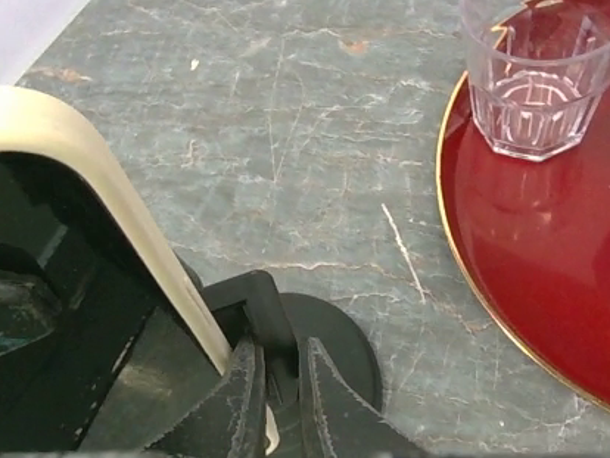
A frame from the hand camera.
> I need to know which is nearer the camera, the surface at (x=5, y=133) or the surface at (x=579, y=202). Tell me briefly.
the surface at (x=5, y=133)
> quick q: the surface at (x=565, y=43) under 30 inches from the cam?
yep
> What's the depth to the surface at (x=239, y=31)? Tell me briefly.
Looks like 18.2 inches.
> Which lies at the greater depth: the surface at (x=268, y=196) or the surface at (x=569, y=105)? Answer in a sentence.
I'd go with the surface at (x=268, y=196).
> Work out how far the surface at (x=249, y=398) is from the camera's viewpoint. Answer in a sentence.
The surface at (x=249, y=398) sits about 3.9 inches away.
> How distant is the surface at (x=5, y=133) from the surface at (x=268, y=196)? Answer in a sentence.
That's roughly 12.1 inches.
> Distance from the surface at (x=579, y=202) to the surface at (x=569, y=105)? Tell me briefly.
roughly 2.4 inches
